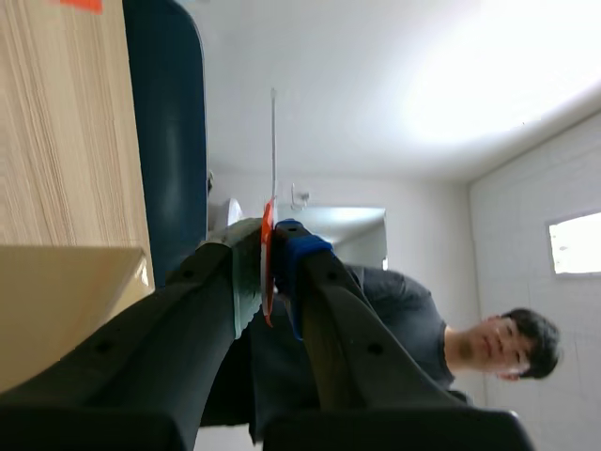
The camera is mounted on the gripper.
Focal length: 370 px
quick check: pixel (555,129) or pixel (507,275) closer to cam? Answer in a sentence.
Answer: Pixel (555,129) and pixel (507,275) differ in depth, and the closer of them is pixel (555,129).
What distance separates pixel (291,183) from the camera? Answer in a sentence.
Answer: Pixel (291,183) sits 2.76 m from the camera.
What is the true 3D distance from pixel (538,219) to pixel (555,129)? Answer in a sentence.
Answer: The vector from pixel (538,219) to pixel (555,129) has a length of 0.53 m.
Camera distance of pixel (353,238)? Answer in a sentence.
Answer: Pixel (353,238) lies at roughly 3.24 m from the camera.
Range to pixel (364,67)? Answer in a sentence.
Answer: Looking through the camera, pixel (364,67) is about 1.54 m away.
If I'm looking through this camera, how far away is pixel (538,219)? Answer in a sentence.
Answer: From the viewpoint of this photo, pixel (538,219) is 2.22 m away.
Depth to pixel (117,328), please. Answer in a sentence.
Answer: The distance from the camera to pixel (117,328) is 0.07 m.
